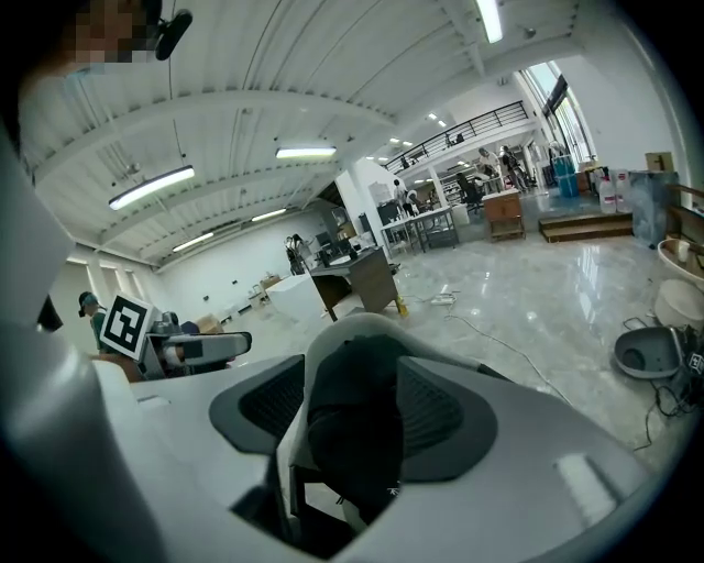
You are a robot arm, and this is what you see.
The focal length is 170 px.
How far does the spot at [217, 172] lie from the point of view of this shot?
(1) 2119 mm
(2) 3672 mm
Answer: 1
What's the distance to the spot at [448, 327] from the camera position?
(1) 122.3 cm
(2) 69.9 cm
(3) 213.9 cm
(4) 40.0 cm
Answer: 1
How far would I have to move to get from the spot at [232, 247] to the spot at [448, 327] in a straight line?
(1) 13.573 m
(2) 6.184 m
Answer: 2
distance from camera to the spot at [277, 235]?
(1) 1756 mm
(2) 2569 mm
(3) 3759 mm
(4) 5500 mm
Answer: 4
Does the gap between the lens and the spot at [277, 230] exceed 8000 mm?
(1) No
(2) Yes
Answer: 1
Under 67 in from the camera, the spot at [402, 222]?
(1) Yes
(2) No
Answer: 2
